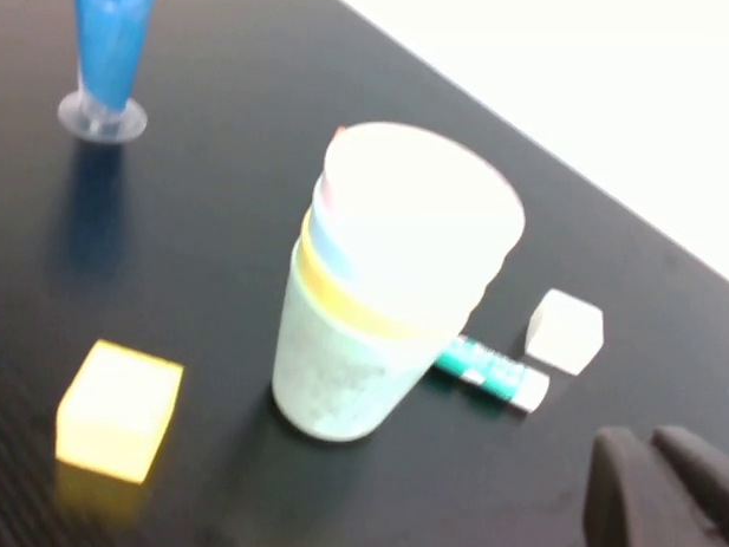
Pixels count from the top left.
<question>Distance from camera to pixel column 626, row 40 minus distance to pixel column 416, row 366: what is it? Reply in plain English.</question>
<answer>Along the viewing axis, pixel column 626, row 40 lies beyond pixel column 416, row 366 by 279mm.</answer>
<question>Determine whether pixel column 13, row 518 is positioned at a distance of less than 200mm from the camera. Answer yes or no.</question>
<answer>No.</answer>
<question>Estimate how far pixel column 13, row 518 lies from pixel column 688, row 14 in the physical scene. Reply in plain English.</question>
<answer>Pixel column 688, row 14 and pixel column 13, row 518 are 530mm apart.</answer>
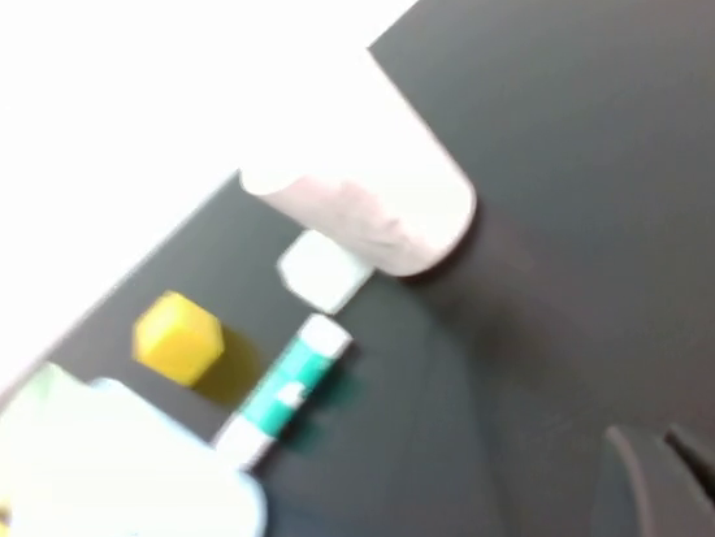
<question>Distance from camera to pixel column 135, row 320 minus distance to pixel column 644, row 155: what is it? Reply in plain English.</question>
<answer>Along the viewing axis, pixel column 135, row 320 lies beyond pixel column 644, row 155 by 298mm.</answer>
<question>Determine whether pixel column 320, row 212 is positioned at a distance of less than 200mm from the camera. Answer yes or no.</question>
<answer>No.</answer>
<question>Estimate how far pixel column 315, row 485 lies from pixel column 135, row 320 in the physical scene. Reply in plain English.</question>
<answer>Pixel column 135, row 320 and pixel column 315, row 485 are 308mm apart.</answer>
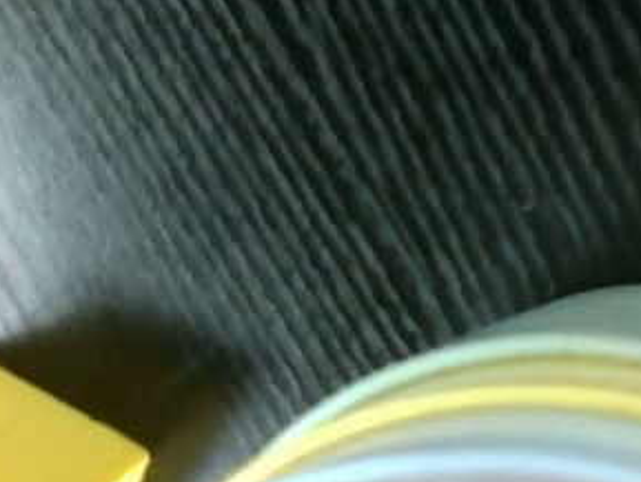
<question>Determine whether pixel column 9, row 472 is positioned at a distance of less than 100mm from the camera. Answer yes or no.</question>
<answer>No.</answer>
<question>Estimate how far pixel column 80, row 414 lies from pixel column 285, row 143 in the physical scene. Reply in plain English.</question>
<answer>Pixel column 285, row 143 and pixel column 80, row 414 are 57mm apart.</answer>
